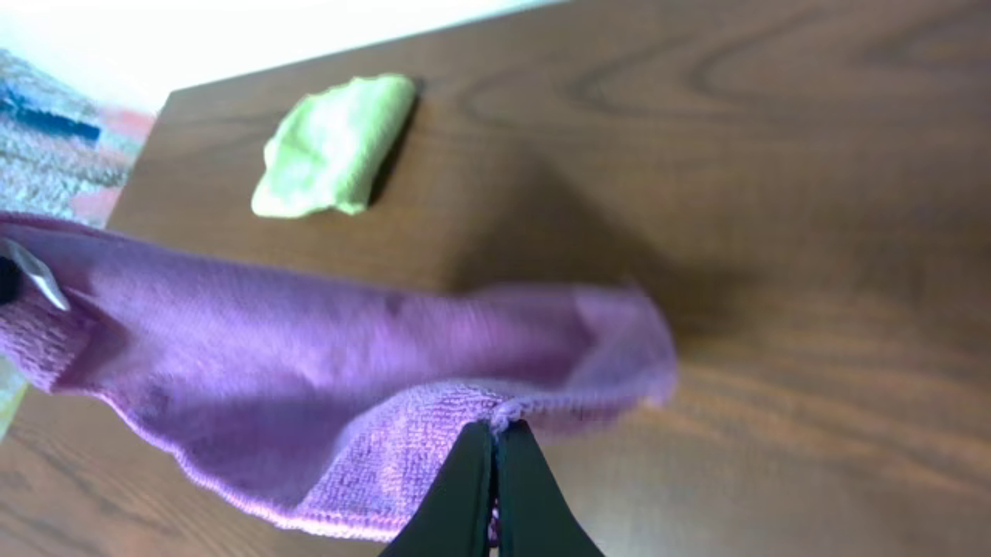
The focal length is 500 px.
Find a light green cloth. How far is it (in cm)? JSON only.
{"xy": [329, 146], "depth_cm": 47.8}
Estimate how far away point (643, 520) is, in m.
0.278
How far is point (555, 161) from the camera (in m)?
0.392
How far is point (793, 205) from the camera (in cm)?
29.9
